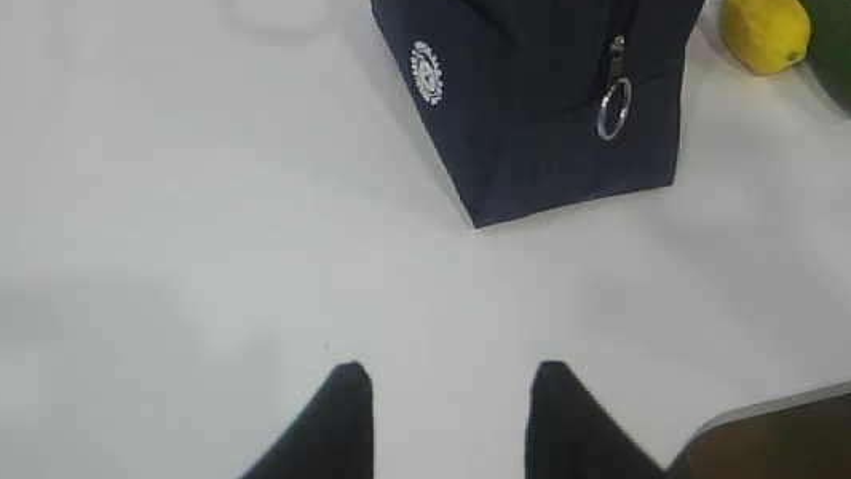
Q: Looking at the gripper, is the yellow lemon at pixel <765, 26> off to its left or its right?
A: right
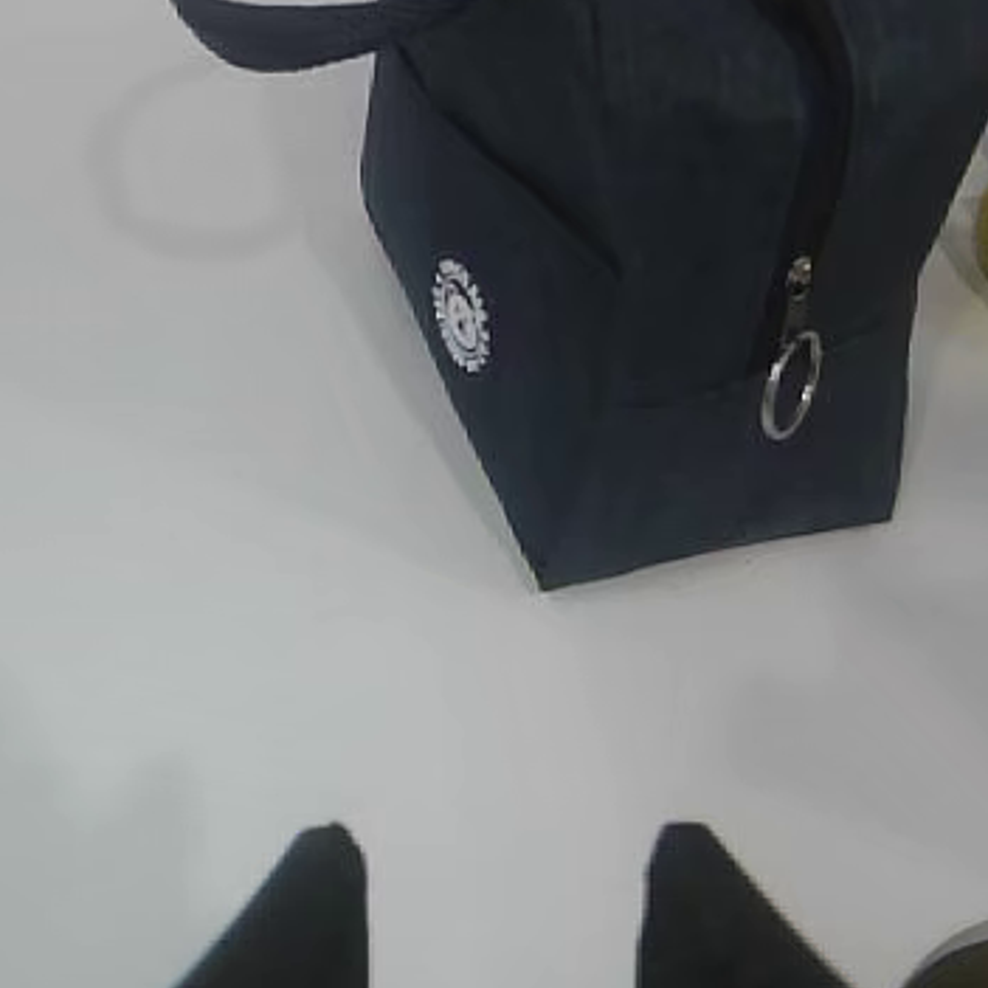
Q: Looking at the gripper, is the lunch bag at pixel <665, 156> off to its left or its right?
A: right
